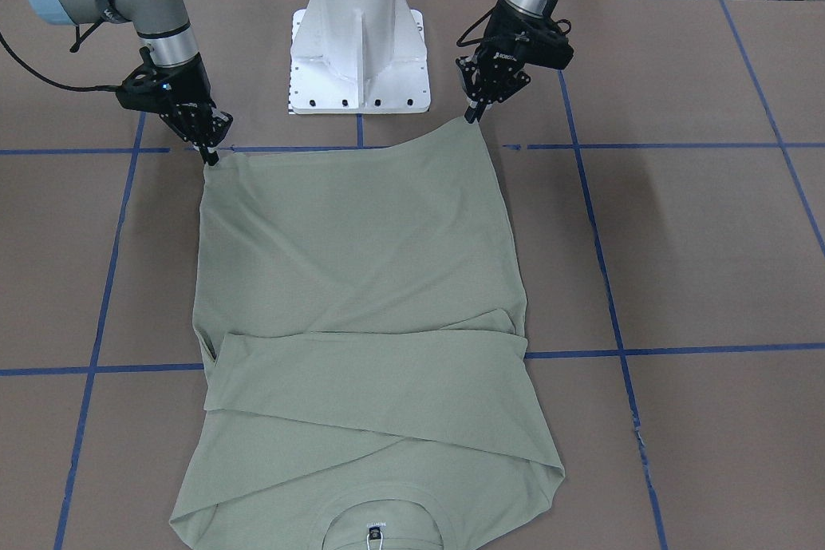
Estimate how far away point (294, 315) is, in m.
0.855
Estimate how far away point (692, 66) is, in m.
1.126
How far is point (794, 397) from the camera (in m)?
0.843
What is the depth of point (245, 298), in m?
0.870
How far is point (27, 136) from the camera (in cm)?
97.6
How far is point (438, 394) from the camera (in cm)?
81.0
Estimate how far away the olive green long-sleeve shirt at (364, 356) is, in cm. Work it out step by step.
True span: about 47.1 cm
Edge pixels: (204, 356), (523, 356)
Span in the image = 523 - 204 = 319 px
Focal length: about 550 px
Distance from the camera = focal length * true span / span in the image = 550 * 47.1 / 319 = 81.2 cm
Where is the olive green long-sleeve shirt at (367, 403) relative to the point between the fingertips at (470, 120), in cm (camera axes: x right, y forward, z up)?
-16.0, -8.7, -43.8
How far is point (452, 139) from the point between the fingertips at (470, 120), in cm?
4.4
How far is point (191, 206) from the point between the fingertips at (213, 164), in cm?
8.5
